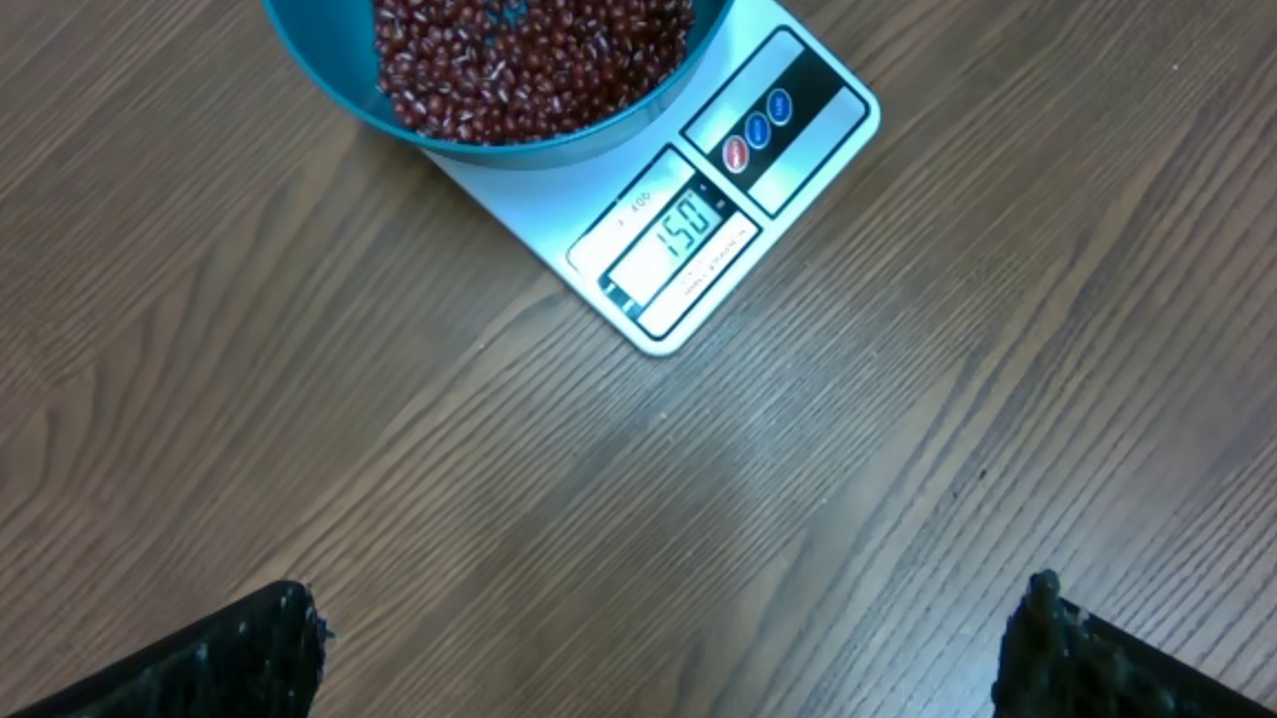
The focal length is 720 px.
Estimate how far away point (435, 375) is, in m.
0.33
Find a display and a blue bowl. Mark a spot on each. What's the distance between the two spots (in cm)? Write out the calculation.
Display: at (692, 220), depth ≈ 31.2 cm
Blue bowl: at (331, 25), depth ≈ 26.3 cm
Gap across the image ≈ 14.8 cm
Depth gap = 31.2 − 26.3 = 4.9 cm
Distance = √(gap across the image² + depth gap²) = √(14.8² + 4.9²) = 15.6 cm
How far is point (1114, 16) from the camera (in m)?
0.34
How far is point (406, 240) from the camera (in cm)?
33.1
